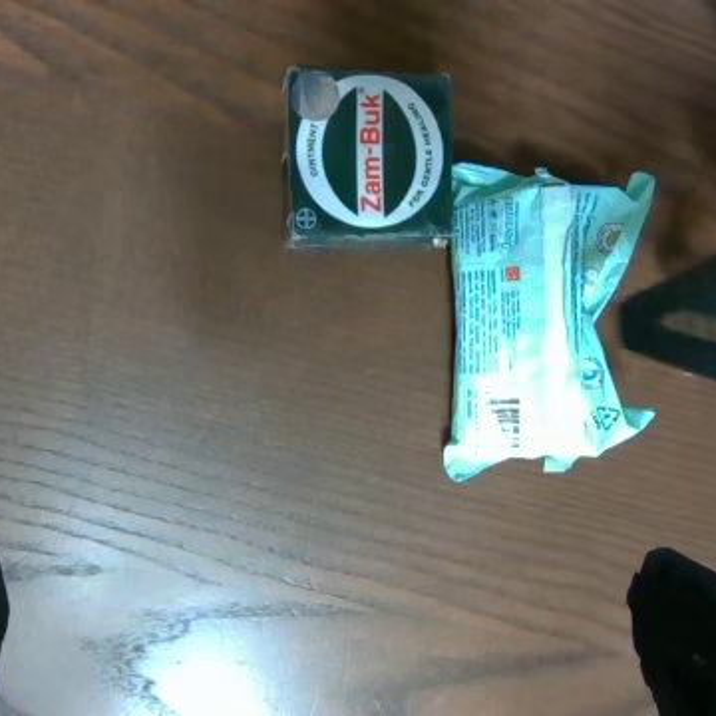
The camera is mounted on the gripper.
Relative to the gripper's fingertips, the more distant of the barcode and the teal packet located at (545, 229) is the teal packet.
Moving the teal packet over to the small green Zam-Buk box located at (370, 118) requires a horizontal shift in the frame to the left.
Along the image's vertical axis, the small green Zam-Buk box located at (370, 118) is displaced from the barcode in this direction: up.
